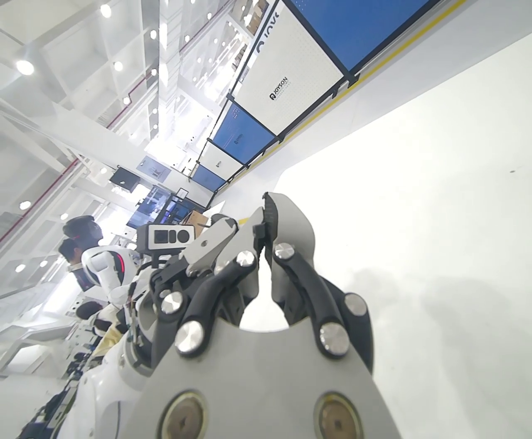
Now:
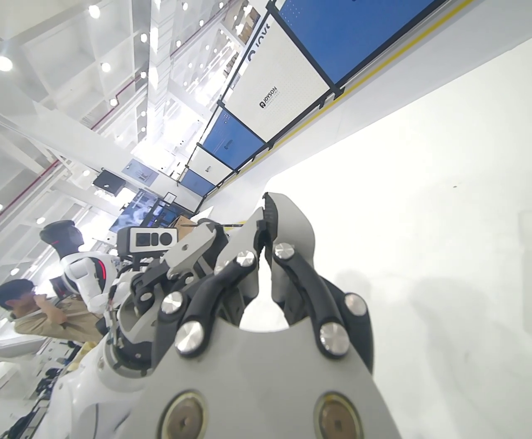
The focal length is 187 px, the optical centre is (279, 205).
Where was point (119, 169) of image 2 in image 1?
[134, 166]
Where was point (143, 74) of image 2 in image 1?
[153, 71]
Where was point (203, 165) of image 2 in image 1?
[214, 160]
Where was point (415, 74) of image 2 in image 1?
[438, 55]
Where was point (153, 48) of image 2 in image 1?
[163, 45]
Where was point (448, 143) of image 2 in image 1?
[501, 121]
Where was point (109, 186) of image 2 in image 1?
[125, 182]
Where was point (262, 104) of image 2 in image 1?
[272, 95]
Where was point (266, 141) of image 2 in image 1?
[276, 134]
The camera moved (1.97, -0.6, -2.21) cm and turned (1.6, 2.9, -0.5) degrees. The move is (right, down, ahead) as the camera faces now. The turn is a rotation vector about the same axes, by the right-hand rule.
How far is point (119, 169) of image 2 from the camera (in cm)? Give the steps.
In image 1: (134, 166)
Lens distortion: small
Corrected for the turn = (134, 166) rotated by (-1.6, -2.9, 0.5) degrees = (119, 169)
Disparity in x = 119 - 119 = 0 px, too small to triangulate
Estimated depth ≈ 357.3 cm
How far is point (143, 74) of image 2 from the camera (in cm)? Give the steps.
In image 1: (153, 71)
Lens distortion: small
Corrected for the turn = (153, 71) rotated by (-1.6, -2.9, 0.5) degrees = (143, 73)
Disparity in y = 73 - 74 = -1 px, too small to triangulate
Estimated depth ≈ 430.8 cm
